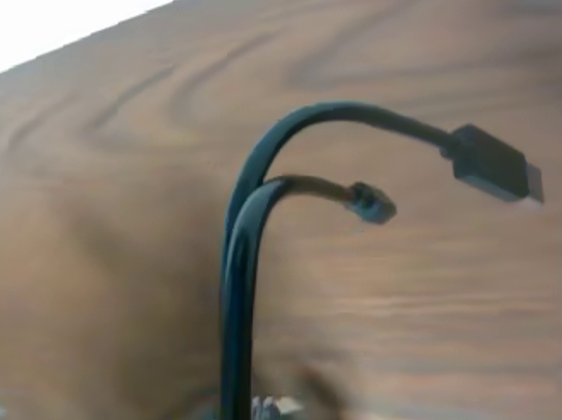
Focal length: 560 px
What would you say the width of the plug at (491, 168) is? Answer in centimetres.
roughly 2.8 cm

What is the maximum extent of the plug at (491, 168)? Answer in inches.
roughly 1.9 in

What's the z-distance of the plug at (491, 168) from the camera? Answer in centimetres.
roughly 30.4 cm

